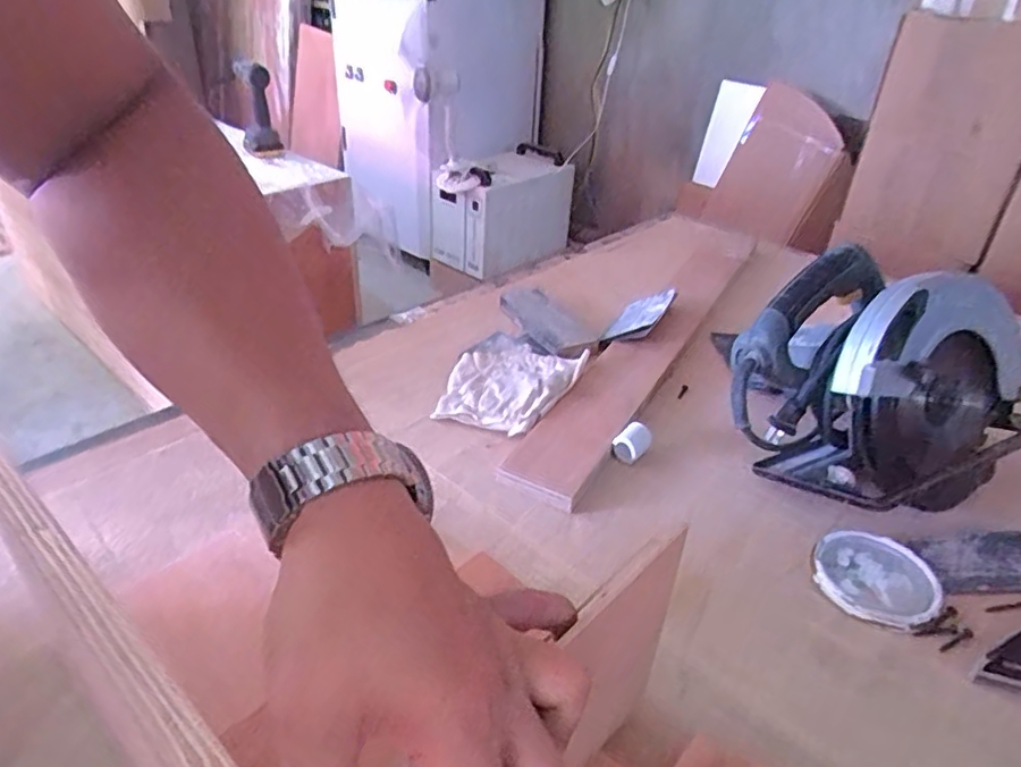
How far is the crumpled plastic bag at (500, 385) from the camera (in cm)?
75.8
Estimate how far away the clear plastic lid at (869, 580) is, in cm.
53.8
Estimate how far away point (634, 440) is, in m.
0.654
